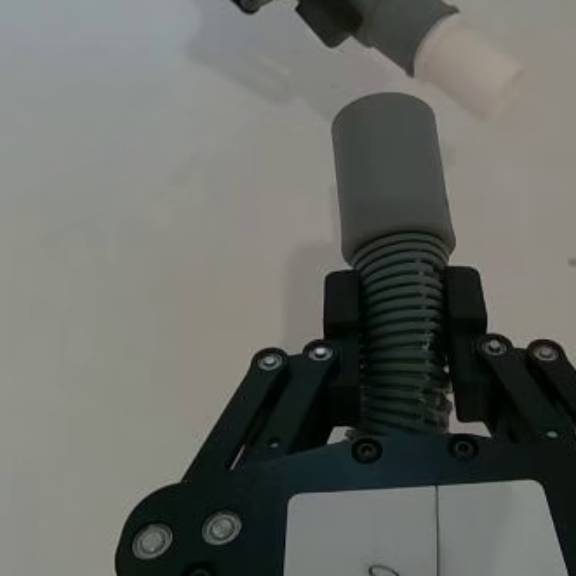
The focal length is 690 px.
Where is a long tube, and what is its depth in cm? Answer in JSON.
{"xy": [397, 301], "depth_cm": 15.9}
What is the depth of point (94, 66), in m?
0.32
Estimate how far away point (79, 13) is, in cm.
33.5
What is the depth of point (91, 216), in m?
0.28
